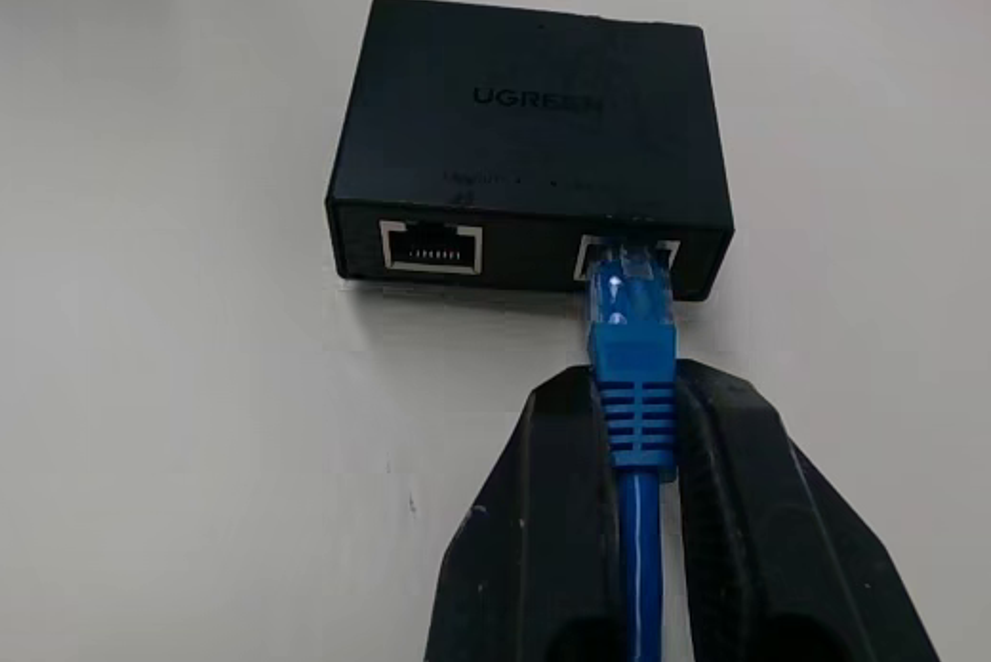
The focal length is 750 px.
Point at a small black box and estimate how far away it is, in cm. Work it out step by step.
Location: (517, 138)
Edges: (341, 135), (723, 163)
Size in pixels = √((723 - 341)² + (163 - 135)²) = 383 px
Real size ≈ 5.5 cm
Depth = focal length × real size / size in pixels = 750 × 5.5 / 383 = 10.8 cm
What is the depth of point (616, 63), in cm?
11.7
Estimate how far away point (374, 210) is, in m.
0.104
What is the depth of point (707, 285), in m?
0.119
